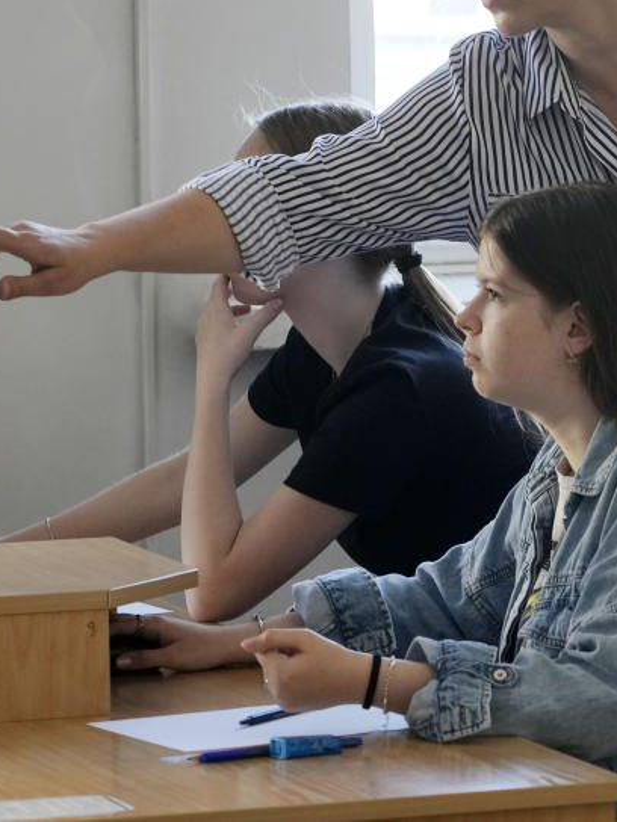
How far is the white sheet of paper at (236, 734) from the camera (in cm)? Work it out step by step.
Edge pixels: (92, 724), (406, 728)
True size across the view ≈ 29.5 cm
Apparent size = √((406 − 92)² + (728 − 724)²) = 314 px
Focal length ≈ 3700 px
Distance from the camera = focal length × true size ÷ apparent size = 3700 × 29.5 ÷ 314 = 347.6 cm
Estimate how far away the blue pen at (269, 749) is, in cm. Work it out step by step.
Edge pixels: (196, 754), (360, 746)
True size across the view ≈ 14.8 cm
Apparent size = √((360 − 196)² + (754 − 746)²) = 164 px
Distance from the camera = focal length × true size ÷ apparent size = 3700 × 14.8 ÷ 164 = 333.9 cm
